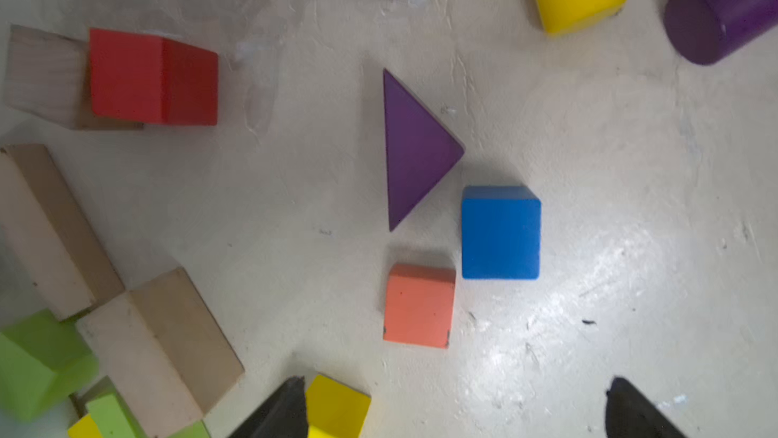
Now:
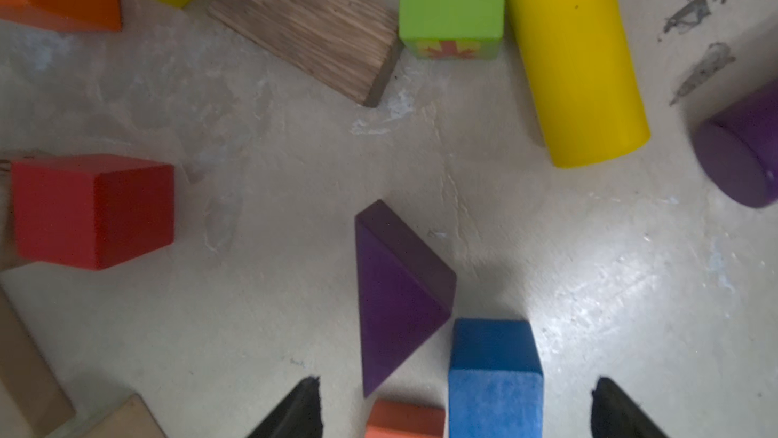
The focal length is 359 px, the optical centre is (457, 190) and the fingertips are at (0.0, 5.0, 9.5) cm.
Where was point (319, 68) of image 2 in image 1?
out of view
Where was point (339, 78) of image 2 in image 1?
out of view
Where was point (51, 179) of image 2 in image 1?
[125, 40]
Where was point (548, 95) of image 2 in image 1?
out of view
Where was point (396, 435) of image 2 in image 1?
[415, 280]
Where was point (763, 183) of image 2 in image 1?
[718, 36]
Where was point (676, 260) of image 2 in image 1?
[652, 129]
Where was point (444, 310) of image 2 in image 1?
[457, 150]
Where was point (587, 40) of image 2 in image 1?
out of view
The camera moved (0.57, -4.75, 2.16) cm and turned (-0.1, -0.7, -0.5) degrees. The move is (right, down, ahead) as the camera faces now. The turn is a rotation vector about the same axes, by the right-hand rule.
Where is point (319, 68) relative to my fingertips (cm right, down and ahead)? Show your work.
Match in image 1: out of view, so can't triangulate
Estimated depth: about 11.1 cm
Right of the camera: about -4.3 cm
Down from the camera: about -3.5 cm
Offset = (right, down, depth) - fingertips = (-4.3, -3.5, 11.1) - (0.0, 5.0, 9.5) = (-4.3, -8.5, 1.6) cm
Is that point where the fingertips would close? no
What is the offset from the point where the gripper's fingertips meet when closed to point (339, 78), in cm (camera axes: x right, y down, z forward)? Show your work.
Match in image 1: out of view, so can't triangulate
Estimated depth: about 11.0 cm
Right of the camera: about -3.6 cm
Down from the camera: about -3.2 cm
Offset = (right, down, depth) - fingertips = (-3.6, -3.2, 11.0) - (0.0, 5.0, 9.5) = (-3.6, -8.2, 1.5) cm
Is that point where the fingertips would close? no
